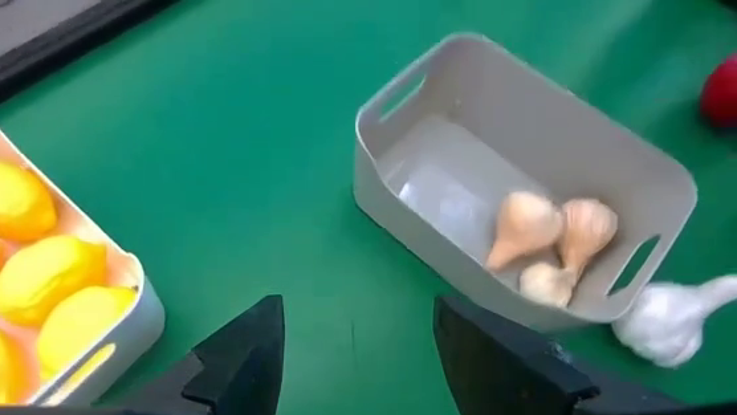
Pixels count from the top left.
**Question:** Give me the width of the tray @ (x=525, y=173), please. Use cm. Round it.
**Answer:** 20

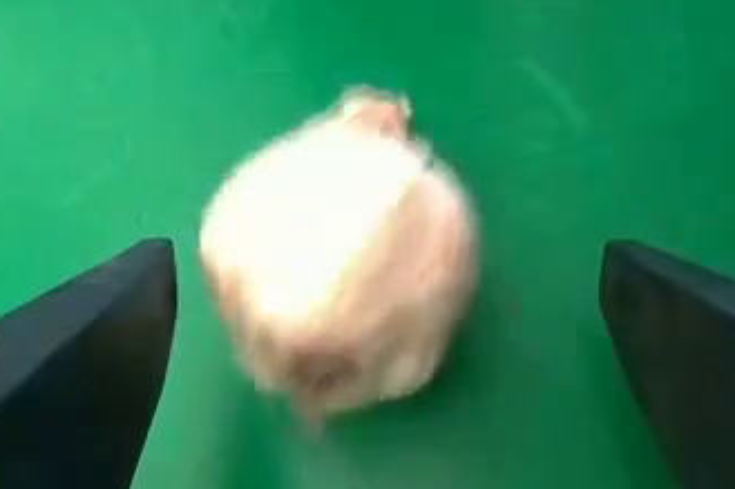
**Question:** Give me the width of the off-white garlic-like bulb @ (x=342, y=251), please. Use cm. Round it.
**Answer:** 4

